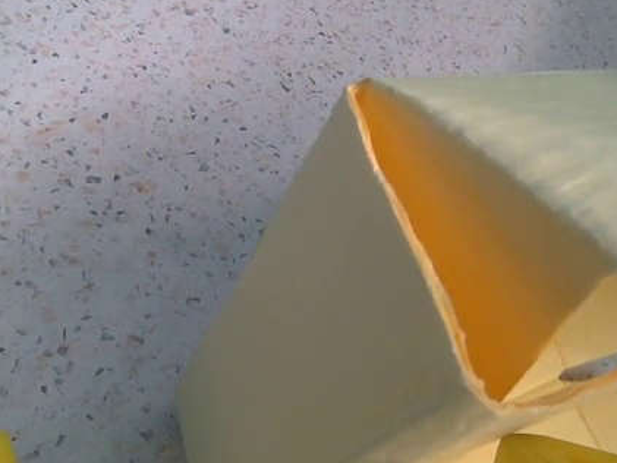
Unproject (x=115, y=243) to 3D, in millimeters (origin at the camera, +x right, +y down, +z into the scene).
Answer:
(-60, 4, 173)

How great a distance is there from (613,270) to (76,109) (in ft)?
0.597

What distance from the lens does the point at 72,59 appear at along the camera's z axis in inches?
7.99

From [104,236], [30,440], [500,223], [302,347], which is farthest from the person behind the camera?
[104,236]

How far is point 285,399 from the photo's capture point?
0.096 m

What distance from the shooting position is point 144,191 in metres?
0.188

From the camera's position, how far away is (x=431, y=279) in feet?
0.209

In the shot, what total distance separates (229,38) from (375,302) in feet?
0.664

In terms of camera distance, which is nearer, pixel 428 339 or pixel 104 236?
pixel 428 339

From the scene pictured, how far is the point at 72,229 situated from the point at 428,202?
0.433ft

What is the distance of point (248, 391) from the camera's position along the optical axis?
109 millimetres

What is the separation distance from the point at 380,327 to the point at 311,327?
0.017 m

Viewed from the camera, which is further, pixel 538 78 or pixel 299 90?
pixel 299 90

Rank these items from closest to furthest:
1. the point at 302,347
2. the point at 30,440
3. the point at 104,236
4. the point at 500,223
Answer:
the point at 500,223, the point at 302,347, the point at 30,440, the point at 104,236

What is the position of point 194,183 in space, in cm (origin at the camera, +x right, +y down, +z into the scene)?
(-4.0, -1.7, 19.9)

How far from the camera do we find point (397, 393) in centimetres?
6.8

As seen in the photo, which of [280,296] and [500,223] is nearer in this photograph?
[500,223]

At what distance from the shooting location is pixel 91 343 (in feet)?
0.506

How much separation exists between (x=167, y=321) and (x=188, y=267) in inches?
0.80

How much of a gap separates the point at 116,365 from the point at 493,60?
10.65 inches

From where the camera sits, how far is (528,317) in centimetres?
6.0

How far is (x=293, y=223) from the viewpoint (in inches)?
3.47

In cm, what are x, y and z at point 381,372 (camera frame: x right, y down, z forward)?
(0.9, 1.7, 7.0)
